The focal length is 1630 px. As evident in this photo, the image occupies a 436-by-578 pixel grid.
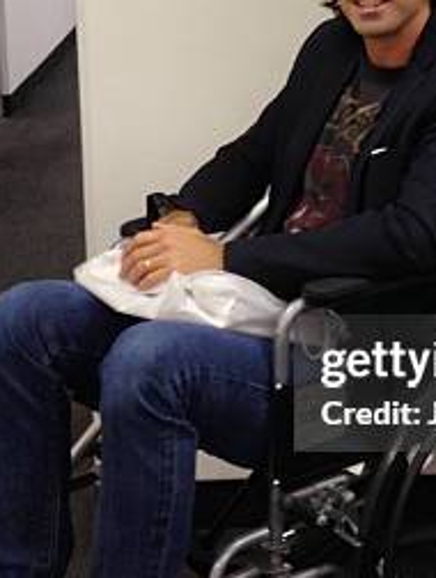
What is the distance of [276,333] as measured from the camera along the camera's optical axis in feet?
7.32

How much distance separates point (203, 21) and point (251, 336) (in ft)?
3.04

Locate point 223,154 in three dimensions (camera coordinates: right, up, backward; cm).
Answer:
(1, 22, -265)

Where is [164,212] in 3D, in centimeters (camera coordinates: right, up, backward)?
(-9, 12, -260)

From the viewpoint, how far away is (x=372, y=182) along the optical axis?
240 centimetres

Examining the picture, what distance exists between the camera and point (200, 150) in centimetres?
310

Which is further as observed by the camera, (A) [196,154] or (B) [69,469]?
(A) [196,154]

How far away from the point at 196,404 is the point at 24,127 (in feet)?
16.7

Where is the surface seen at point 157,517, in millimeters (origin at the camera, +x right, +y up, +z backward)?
(-79, -299, -2200)

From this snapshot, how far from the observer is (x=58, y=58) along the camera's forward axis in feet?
29.2

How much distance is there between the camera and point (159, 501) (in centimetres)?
220

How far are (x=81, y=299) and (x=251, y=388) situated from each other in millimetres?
307

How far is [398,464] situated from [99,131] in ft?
3.66

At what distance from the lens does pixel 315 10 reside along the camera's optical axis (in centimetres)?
301

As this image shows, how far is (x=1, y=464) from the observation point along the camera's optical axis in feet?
7.69

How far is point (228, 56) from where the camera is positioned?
120 inches

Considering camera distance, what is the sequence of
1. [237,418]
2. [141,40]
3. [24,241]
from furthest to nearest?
1. [24,241]
2. [141,40]
3. [237,418]

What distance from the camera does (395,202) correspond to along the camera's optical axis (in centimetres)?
232

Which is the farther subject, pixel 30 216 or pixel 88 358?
pixel 30 216

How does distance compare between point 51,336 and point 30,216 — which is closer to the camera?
point 51,336

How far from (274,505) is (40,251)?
2979 millimetres

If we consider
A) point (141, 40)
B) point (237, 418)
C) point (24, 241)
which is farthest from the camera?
point (24, 241)

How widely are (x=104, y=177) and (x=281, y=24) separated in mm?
448
